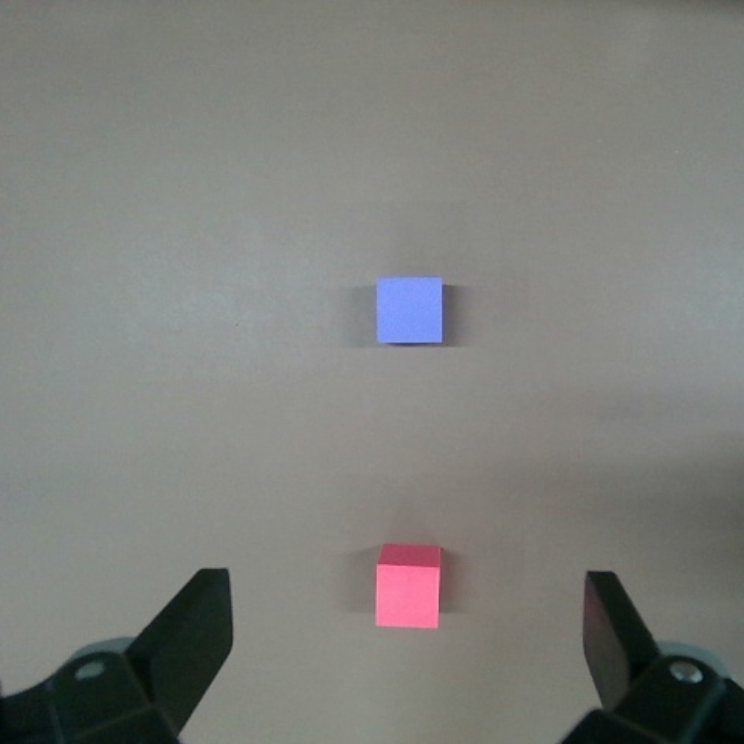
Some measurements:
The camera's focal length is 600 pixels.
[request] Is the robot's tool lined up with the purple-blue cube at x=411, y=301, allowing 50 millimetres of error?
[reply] no
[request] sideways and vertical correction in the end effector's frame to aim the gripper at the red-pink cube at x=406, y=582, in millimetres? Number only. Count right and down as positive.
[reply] (-27, 171)
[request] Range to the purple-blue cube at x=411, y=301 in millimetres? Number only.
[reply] 560
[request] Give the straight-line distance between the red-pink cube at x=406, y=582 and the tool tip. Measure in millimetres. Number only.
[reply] 439
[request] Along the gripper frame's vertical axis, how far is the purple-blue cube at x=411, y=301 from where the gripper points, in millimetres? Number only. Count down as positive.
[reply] -99
